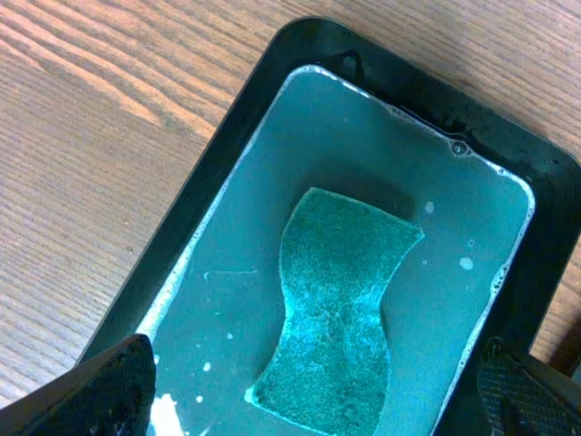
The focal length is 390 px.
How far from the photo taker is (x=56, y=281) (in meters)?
0.23

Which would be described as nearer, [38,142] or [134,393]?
[134,393]

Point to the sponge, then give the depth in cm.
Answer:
[339,302], 19.5 cm

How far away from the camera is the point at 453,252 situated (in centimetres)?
22.7

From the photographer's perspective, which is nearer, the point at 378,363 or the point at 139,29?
the point at 378,363

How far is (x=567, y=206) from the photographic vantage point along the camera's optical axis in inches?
8.02

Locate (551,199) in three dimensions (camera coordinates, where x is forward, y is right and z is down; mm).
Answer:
(215, 151, -11)

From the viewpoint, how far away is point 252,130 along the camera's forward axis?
0.753 feet

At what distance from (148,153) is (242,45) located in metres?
0.09

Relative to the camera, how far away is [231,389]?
8.53 inches

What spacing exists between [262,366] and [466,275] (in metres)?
0.13

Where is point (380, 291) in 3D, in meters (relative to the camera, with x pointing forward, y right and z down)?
(0.198, 0.046, 0.037)

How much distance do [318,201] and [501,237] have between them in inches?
4.60

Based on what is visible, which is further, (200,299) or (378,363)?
(200,299)

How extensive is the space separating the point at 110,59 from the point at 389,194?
0.602 ft

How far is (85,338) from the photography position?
0.22m

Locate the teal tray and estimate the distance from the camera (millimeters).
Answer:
[230, 230], 226 millimeters

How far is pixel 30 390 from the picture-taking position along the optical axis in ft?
0.72

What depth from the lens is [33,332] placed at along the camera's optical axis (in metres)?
0.22
